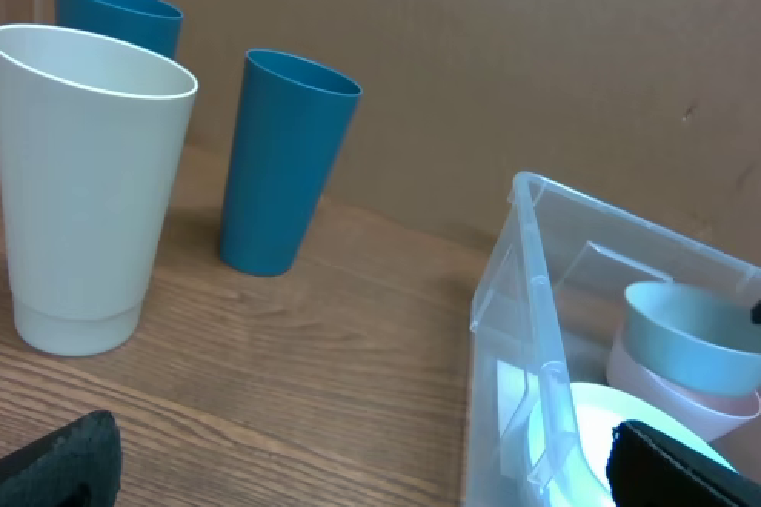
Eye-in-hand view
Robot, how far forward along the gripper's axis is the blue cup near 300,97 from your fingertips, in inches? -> 11.0
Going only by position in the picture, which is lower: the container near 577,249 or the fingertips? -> the fingertips
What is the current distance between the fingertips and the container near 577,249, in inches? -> 17.3
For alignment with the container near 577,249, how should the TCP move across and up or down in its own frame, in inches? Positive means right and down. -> [7.9, 5.2]
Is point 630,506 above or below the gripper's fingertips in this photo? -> below
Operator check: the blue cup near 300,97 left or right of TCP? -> left
